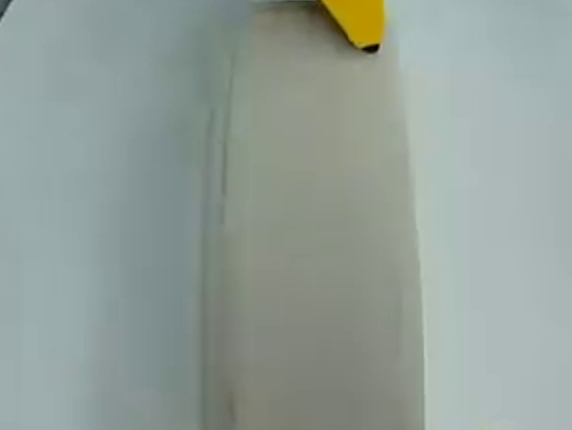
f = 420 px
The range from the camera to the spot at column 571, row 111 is 20.2 centimetres.
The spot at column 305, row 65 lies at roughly 12.3 centimetres from the camera.
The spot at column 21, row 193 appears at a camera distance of 16.5 centimetres.
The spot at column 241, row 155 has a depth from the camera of 11.6 centimetres.
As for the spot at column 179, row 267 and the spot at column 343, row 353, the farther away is the spot at column 179, row 267.
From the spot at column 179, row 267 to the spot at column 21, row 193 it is 8.7 centimetres.
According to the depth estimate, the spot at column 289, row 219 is 10.8 centimetres from the camera.
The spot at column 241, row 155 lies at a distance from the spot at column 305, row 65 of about 3.5 centimetres.
